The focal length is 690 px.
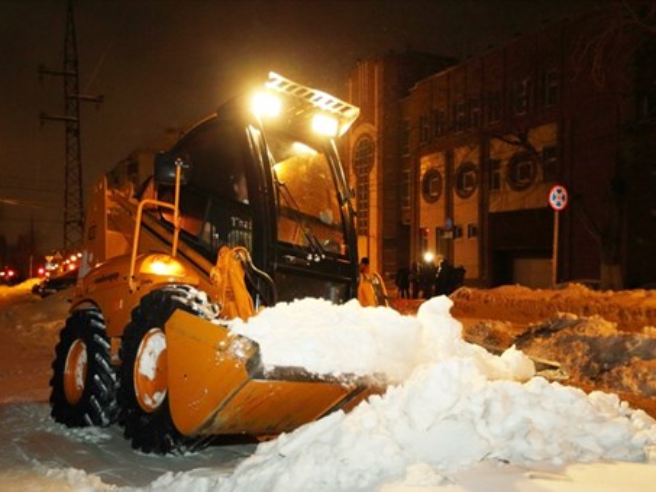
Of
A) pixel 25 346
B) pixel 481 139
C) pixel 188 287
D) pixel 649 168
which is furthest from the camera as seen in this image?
pixel 481 139

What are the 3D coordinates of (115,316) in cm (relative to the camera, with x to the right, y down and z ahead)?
(-196, 64, 629)

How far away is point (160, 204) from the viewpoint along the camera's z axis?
5.93 m

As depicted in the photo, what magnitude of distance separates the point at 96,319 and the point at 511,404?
4093 millimetres

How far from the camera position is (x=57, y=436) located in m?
6.33

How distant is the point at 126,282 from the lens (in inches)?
242

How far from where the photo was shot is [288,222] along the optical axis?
5.93 m

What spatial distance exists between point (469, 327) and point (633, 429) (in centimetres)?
872

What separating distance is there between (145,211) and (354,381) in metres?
3.17

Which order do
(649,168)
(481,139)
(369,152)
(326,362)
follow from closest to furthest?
(326,362) → (649,168) → (481,139) → (369,152)

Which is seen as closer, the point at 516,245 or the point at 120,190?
the point at 120,190

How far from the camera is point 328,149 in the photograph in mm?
6608

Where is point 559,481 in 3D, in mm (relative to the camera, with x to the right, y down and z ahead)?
(1227, 1248, 3701)

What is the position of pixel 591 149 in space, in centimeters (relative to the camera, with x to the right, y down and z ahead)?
(1010, -370, 2681)

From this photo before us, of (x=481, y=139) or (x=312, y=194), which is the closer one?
(x=312, y=194)

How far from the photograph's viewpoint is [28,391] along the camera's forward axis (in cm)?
882

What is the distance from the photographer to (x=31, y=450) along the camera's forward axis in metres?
5.82

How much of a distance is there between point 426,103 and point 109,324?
31.4 metres

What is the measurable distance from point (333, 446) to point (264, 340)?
0.79 m

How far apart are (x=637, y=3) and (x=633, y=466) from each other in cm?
1172

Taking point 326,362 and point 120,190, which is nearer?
point 326,362

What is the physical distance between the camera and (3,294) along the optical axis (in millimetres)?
35133

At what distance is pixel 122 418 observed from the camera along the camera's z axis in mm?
5905
